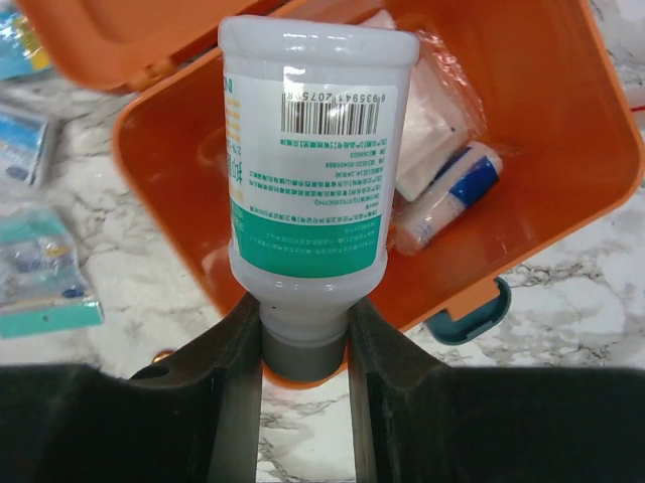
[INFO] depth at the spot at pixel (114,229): 30 cm
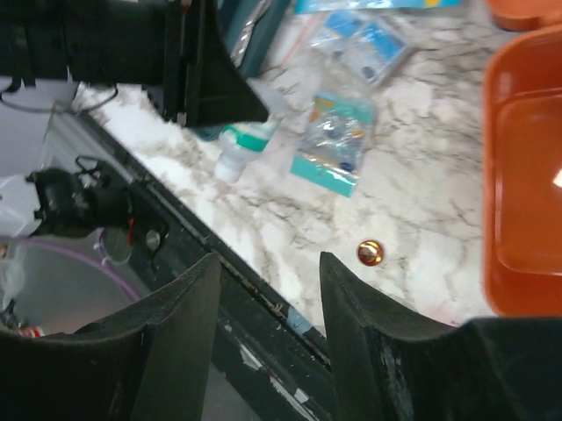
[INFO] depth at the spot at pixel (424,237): 32 cm
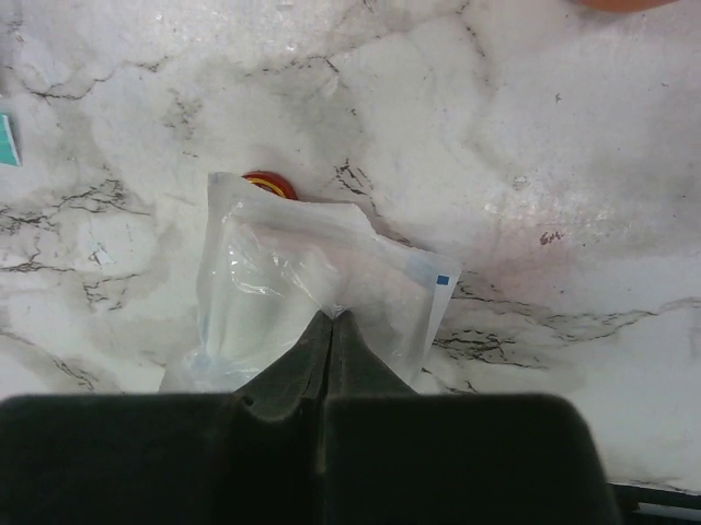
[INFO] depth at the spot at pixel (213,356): 17 cm
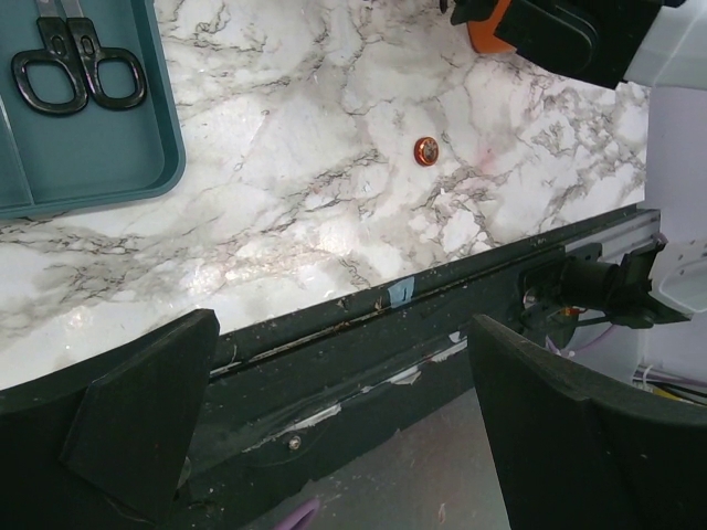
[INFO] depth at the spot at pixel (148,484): 10 cm
